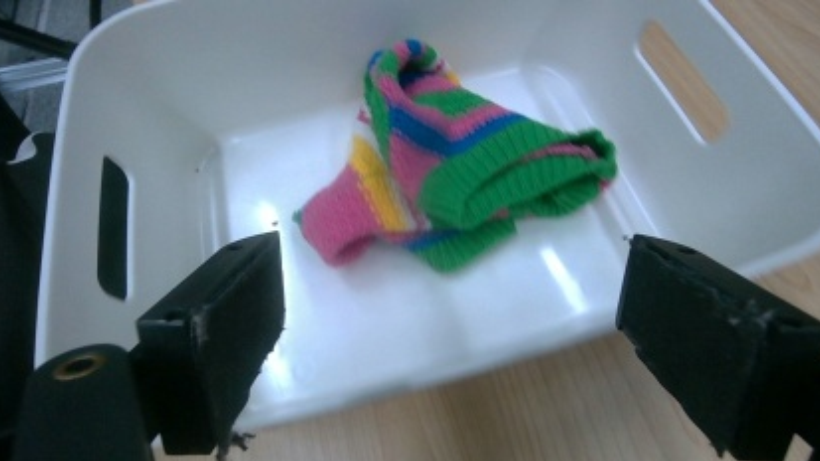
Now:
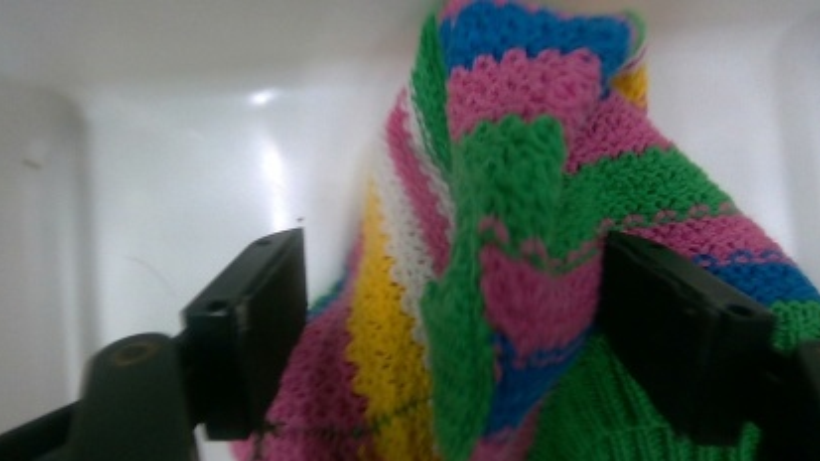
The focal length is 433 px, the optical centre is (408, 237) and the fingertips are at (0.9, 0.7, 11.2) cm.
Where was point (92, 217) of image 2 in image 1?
[225, 187]
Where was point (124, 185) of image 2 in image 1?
[239, 172]
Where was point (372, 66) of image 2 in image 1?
[349, 100]
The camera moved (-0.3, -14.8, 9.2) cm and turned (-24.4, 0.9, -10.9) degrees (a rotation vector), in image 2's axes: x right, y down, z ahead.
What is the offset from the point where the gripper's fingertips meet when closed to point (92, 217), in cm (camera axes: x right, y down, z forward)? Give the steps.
Match in image 1: (225, 187)
Lens distortion: small
Corrected for the turn = (225, 187) rotated by (24.4, -0.9, 10.9) degrees = (218, -68)
Shift in y = -68 - 217 = -285 px
Pixels from centre = -68 - 237 = -305 px
Depth = (focal length × move down - pixels from centre × move ahead) / shift = (433 × (-14.8) - (-305) × 9.2) / (-285) = (-6408.4 - (-2806)) / (-285) = -3602.4 / (-285) = 12.6 cm
Right of the camera = (x - centre x) × depth / focal length = (92 - 408) × 12.6 / 433 = -9.2 cm
Down from the camera = (y - centre y) × depth / focal length = (217 - 237) × 12.6 / 433 = -0.6 cm
From the fingertips = (right, down, depth) - fingertips = (-9.2, -0.6, 12.6) - (0.9, 0.7, 11.2) = (-10.1, -1.3, 1.4) cm
Would the fingertips close on that exact spot? no
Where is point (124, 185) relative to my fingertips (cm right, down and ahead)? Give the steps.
Match in image 1: (239, 172)
Lens distortion: small
Corrected for the turn = (239, 172) rotated by (24.4, -0.9, 10.9) degrees = (235, -85)
Shift in y = -85 - 185 = -270 px
Pixels from centre = -85 - 237 = -322 px
Depth = (focal length × move down - pixels from centre × move ahead) / shift = (433 × (-14.8) - (-322) × 9.2) / (-270) = (-6408.4 - (-2962.4)) / (-270) = -3446 / (-270) = 12.8 cm
Right of the camera = (x - centre x) × depth / focal length = (124 - 408) × 12.8 / 433 = -8.4 cm
Down from the camera = (y - centre y) × depth / focal length = (185 - 237) × 12.8 / 433 = -1.5 cm
From the fingertips = (right, down, depth) - fingertips = (-8.4, -1.5, 12.8) - (0.9, 0.7, 11.2) = (-9.3, -2.2, 1.6) cm
Would the fingertips close on that exact spot? no
